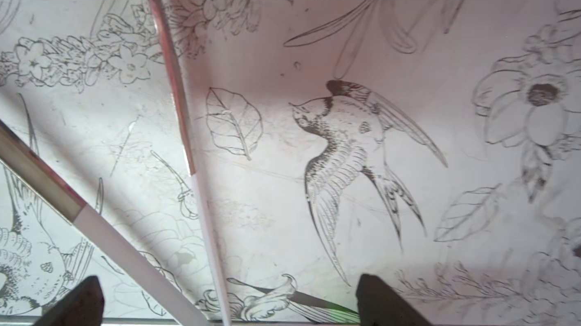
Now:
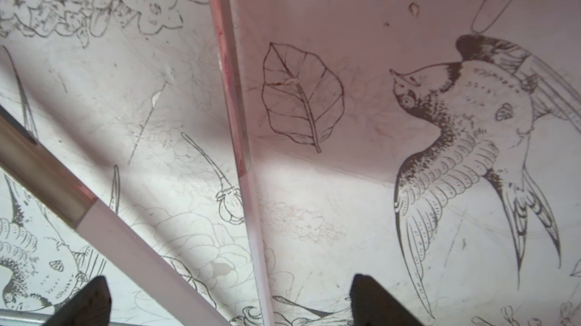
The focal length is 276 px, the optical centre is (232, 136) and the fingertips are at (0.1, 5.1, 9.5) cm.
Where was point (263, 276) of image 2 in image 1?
[216, 261]
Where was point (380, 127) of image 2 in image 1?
[288, 140]
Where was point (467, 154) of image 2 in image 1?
[347, 156]
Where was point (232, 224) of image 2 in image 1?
[191, 219]
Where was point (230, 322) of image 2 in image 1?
[195, 306]
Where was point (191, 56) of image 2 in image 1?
[156, 97]
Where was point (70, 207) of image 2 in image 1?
[68, 208]
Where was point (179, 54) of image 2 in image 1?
[148, 96]
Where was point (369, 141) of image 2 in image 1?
[281, 150]
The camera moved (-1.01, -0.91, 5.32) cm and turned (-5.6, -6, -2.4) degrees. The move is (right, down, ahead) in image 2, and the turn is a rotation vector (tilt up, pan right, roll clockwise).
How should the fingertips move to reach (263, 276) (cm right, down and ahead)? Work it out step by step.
Same point in image 1: (216, 261)
Lens distortion: small
With the camera's turn undone = (216, 261) rotated by (5.6, 6, 2.4) degrees = (241, 229)
Disparity in y = 229 - 276 = -47 px
Pixels from centre = 229 - 136 = 93 px
Depth = (focal length · move down - pixels from centre · move ahead) / disparity = (276 · (-0.91) - 93 · 5.32) / (-47) = (-251.16 - 494.76) / (-47) = -745.92 / (-47) = 15.9 cm
Right of the camera ≈ 1.8 cm
Down from the camera ≈ 7.6 cm
From the fingertips = (right, down, depth) - fingertips = (1.8, 7.6, 15.9) - (0.1, 5.1, 9.5) = (1.7, 2.5, 6.4) cm
If I closed now, would that point be between the fingertips? no
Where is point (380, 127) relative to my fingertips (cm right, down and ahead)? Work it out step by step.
Same point in image 1: (288, 140)
Lens distortion: small
With the camera's turn undone = (288, 140) rotated by (5.6, 6, 2.4) degrees = (319, 116)
Disparity in x = 319 - 380 = -61 px
Pixels from centre = 319 - 232 = 87 px
Depth = (focal length · move right - pixels from centre · move ahead) / disparity = (276 · (-1.01) - 87 · 5.32) / (-61) = (-278.76 - 462.84) / (-61) = -741.6 / (-61) = 12.2 cm
Right of the camera = (x - centre x) · depth / focal length = (380 - 232) · 12.2 / 276 = 6.5 cm
Down from the camera = (y - centre y) · depth / focal length = (127 - 136) · 12.2 / 276 = -0.4 cm
From the fingertips = (right, down, depth) - fingertips = (6.5, -0.4, 12.2) - (0.1, 5.1, 9.5) = (6.4, -5.5, 2.7) cm
If I closed now, would that point be between the fingertips? no
